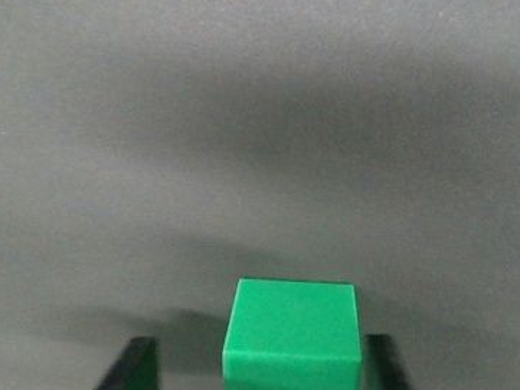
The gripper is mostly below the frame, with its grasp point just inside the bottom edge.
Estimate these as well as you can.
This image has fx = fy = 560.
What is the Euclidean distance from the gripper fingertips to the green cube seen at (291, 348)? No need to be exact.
around 3 cm
